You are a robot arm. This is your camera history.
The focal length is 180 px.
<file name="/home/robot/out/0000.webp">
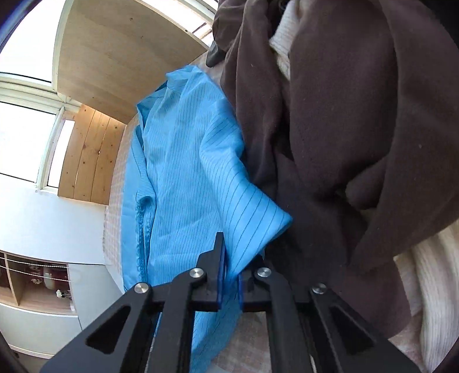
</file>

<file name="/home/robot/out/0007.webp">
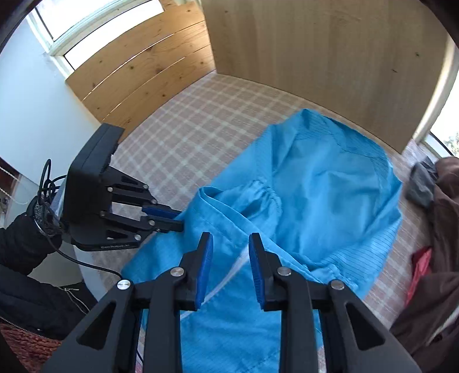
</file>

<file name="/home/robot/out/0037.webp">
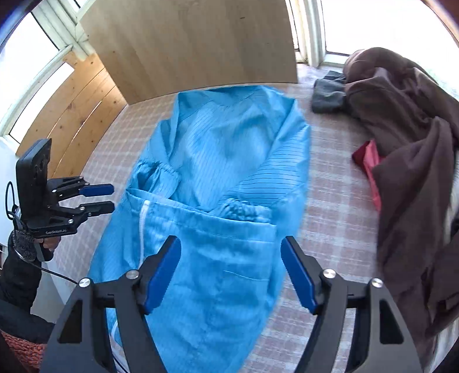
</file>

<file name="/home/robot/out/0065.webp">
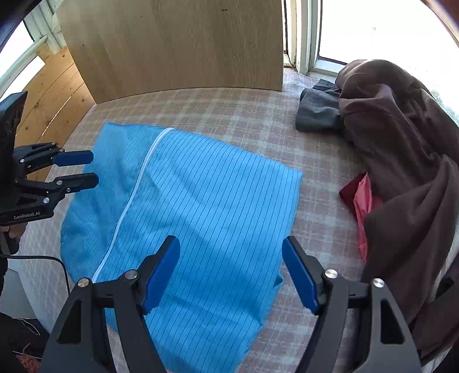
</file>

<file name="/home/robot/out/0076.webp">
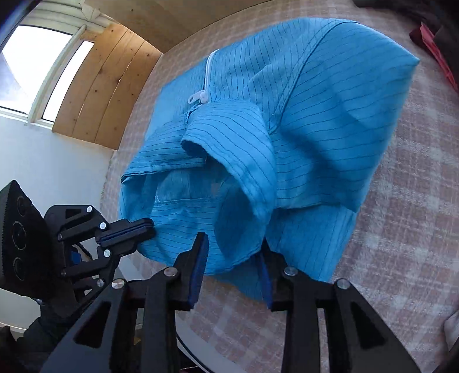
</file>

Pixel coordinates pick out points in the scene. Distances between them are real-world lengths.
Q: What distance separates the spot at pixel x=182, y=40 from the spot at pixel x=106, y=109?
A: 13.7 in
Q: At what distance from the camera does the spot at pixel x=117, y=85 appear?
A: 18.7 in
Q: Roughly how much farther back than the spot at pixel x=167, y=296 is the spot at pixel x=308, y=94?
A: 1.4 in
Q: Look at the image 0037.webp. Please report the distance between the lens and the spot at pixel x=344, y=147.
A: 7.7 in
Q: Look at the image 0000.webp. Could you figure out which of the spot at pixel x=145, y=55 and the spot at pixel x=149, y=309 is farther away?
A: the spot at pixel x=145, y=55
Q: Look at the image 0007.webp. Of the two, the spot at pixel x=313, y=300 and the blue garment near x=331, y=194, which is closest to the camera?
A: the spot at pixel x=313, y=300
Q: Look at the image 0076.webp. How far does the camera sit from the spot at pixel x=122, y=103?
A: 20.0 in
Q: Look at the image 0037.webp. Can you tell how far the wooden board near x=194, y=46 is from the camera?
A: 10.9 in
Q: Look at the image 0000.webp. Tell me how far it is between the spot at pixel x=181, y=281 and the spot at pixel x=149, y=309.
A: 0.8 in
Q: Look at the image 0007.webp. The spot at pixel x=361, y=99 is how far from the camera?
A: 9.2 in
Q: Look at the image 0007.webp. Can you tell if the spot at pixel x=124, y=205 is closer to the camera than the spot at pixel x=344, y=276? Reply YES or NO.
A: NO
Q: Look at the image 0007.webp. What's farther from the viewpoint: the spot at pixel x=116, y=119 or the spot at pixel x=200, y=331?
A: the spot at pixel x=116, y=119
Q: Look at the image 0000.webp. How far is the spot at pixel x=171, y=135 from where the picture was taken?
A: 11.4 in
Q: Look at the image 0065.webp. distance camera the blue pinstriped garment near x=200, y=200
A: 6.8 in
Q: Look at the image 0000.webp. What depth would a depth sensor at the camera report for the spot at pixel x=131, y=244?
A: 14.1 in
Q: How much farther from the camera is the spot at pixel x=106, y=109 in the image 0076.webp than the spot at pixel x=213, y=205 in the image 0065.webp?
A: 12.2 in
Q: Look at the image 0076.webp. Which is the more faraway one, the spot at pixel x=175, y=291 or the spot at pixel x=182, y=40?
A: the spot at pixel x=182, y=40
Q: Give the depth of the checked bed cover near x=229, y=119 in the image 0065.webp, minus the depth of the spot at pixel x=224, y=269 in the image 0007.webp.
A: 2.5 in
